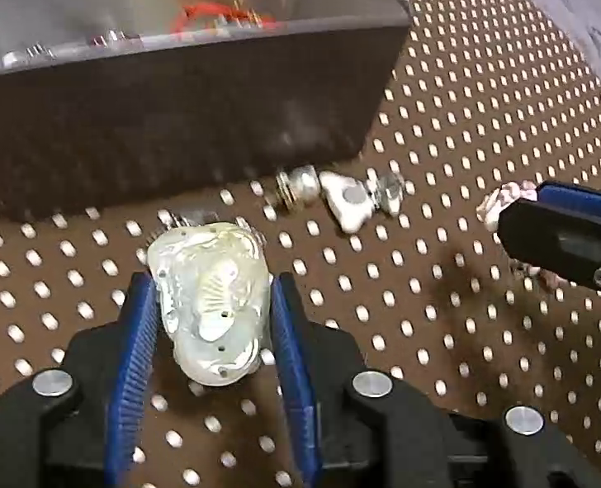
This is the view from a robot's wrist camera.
So how far away from us is the spot at [204, 267] in this picture? 12.3 centimetres.
How far is the spot at [589, 216] away from the spot at [3, 226]? 18.0 centimetres.
Tell me the distance from the camera to the spot at [589, 216]. 12.0 centimetres.
How far does the camera sit from the spot at [3, 226]? 15.2 centimetres.
Tell me the distance from the viewpoint to the spot at [56, 437]. 6.8 centimetres.
What's the depth to the spot at [63, 371]? 7.8 centimetres.
